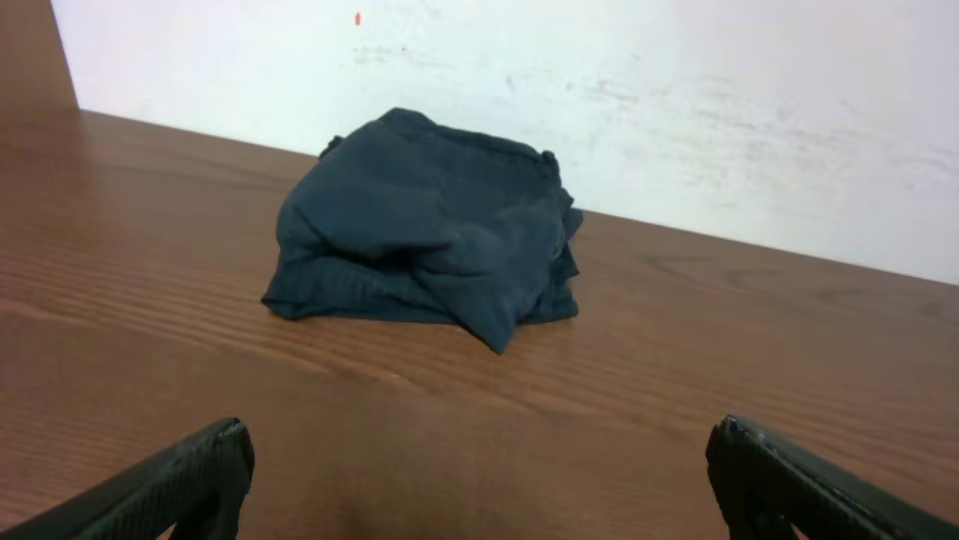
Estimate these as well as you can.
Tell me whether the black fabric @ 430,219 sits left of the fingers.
yep
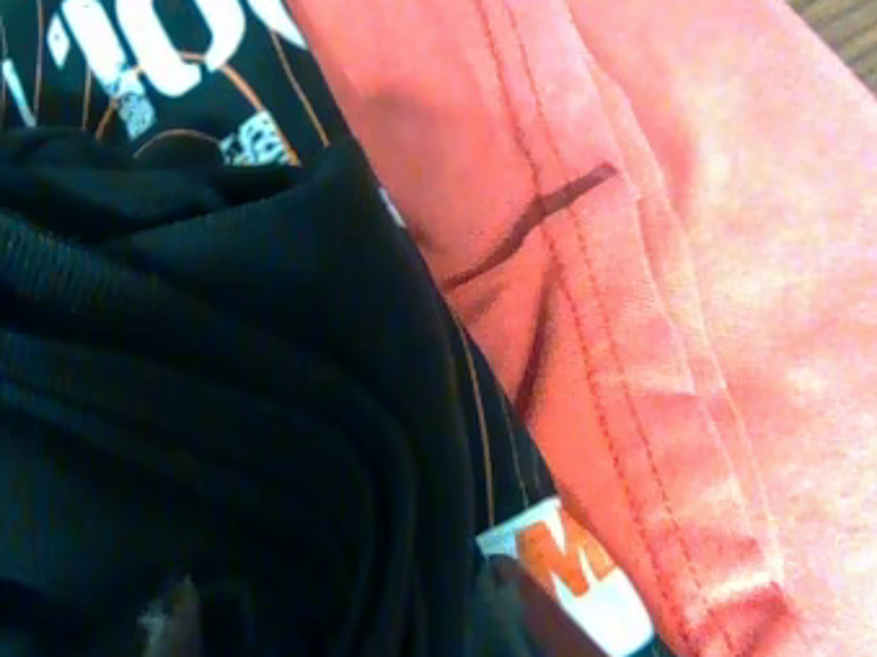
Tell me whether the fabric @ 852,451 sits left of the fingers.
nope
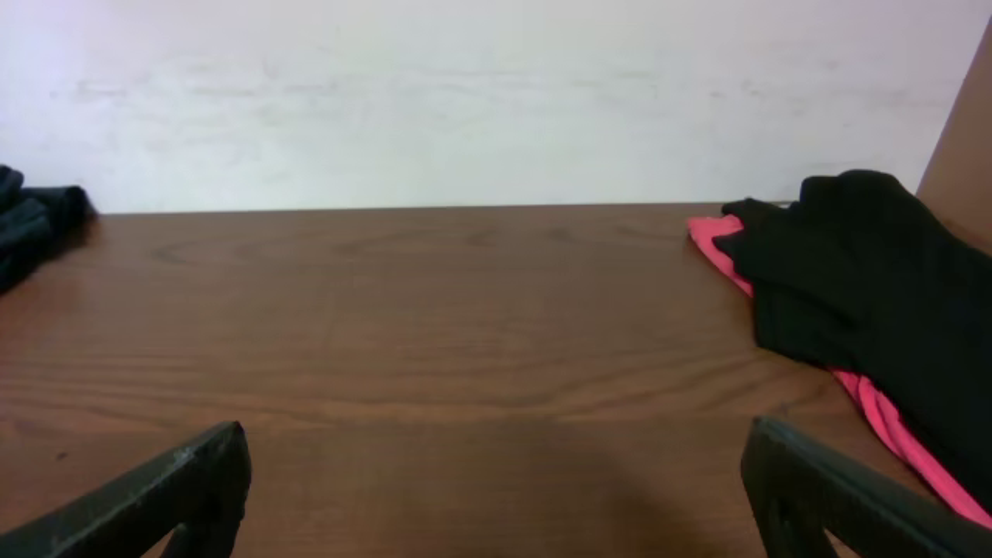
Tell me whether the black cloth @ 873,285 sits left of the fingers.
nope
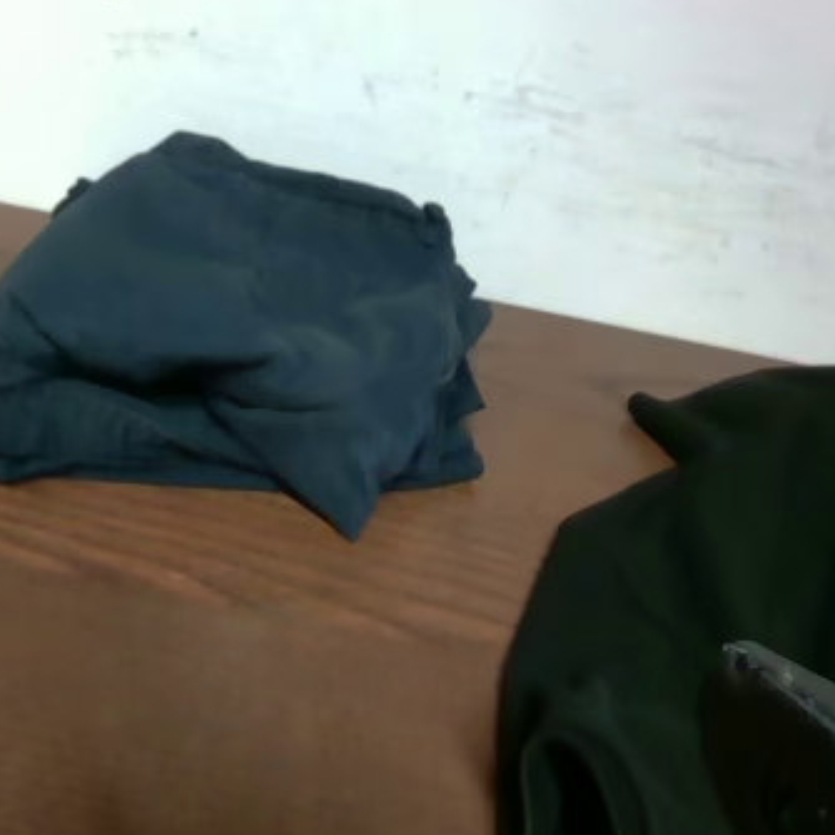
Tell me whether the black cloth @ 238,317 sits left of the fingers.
yep
